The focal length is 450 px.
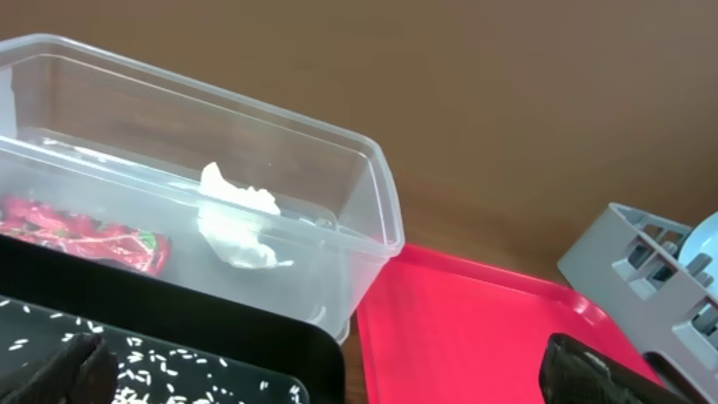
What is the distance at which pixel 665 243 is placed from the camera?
0.588 metres

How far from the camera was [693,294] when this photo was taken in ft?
1.433

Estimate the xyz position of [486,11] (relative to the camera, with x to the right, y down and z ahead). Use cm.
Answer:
(15.5, -23.2, 55.1)

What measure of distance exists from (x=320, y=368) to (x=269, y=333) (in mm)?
39

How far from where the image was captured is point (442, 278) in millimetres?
467

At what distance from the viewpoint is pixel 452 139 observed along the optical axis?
632 millimetres

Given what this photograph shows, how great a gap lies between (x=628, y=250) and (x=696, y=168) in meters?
0.283

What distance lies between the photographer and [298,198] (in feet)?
1.491

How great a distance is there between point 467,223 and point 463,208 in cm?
4.4

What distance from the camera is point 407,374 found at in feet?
1.100

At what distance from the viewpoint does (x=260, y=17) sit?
1.741ft

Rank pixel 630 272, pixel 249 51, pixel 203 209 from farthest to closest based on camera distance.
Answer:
pixel 249 51 → pixel 630 272 → pixel 203 209

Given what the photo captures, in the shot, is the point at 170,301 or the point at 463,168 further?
the point at 463,168

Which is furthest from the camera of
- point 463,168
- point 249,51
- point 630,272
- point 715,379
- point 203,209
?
point 463,168

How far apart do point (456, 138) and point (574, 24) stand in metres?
0.198

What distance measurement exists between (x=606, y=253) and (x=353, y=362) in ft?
1.204

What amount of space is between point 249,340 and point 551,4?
52.4cm

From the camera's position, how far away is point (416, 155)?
25.20 inches

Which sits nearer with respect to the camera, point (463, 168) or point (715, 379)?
point (715, 379)

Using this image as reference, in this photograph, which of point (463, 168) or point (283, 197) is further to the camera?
point (463, 168)

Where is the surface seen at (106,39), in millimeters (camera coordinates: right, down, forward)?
(-313, -202, 528)

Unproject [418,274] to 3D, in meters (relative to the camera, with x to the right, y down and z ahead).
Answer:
(0.059, 0.073, 0.456)

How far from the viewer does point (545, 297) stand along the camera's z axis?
0.509 metres
